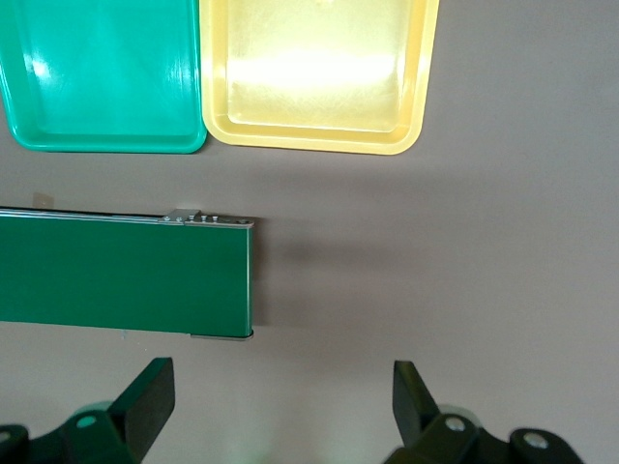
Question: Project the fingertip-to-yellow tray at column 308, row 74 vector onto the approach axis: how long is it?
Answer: The yellow tray: 0.322 m.

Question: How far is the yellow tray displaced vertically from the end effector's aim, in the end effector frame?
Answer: It's 0.219 m up.

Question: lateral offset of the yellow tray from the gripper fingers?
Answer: Approximately 0.009 m right.

